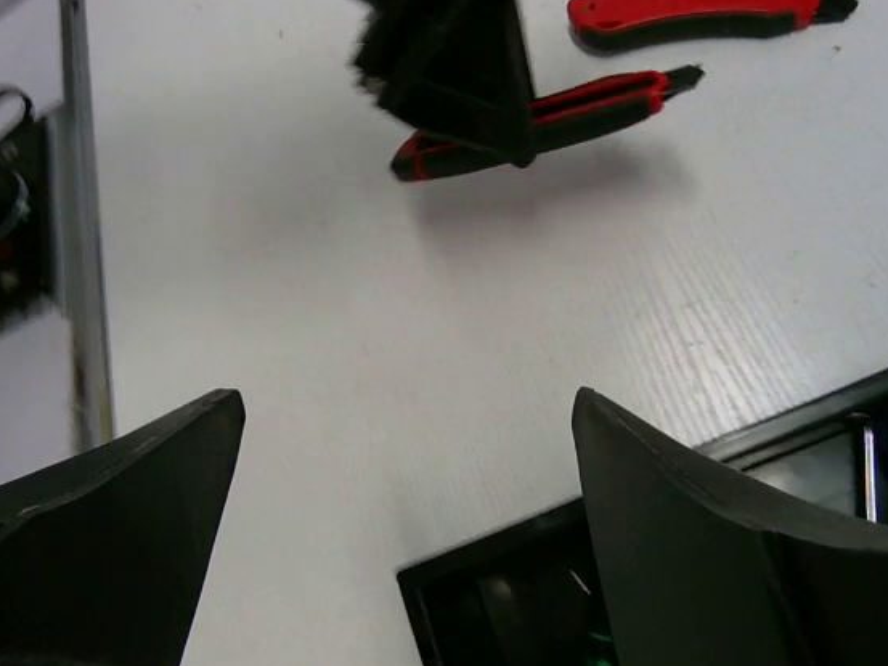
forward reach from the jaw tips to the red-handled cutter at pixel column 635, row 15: 0.312 meters
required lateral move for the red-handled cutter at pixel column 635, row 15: Right
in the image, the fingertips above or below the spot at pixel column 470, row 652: Above
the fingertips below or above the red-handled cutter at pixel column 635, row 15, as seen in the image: Below
